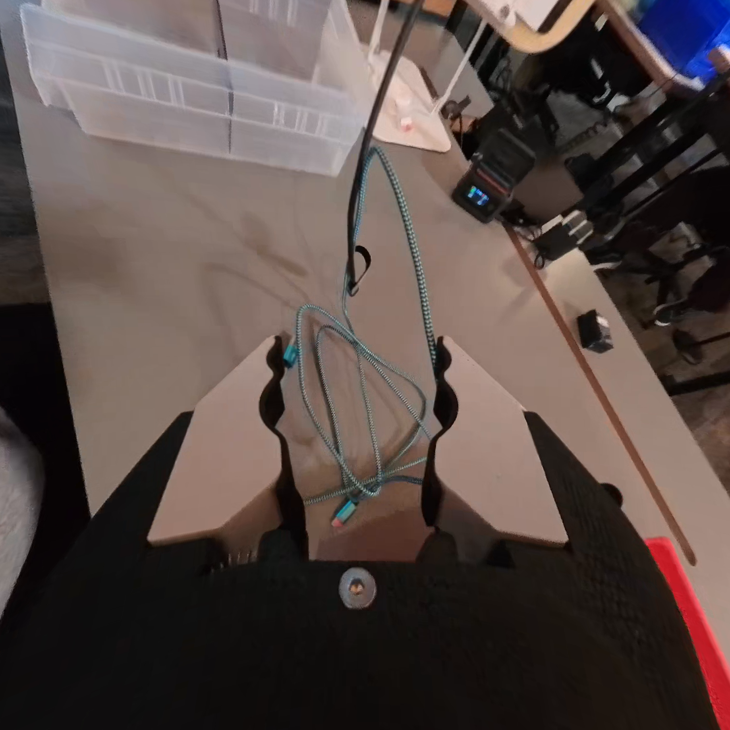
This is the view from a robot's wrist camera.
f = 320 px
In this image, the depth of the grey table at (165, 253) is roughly 30 cm.
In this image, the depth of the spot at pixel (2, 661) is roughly 25 cm.
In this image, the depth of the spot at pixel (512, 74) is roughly 221 cm.
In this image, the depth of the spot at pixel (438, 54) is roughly 66 cm.
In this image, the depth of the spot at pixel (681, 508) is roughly 46 cm.
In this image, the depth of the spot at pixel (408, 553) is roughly 29 cm.
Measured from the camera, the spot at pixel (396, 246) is 42 cm away.
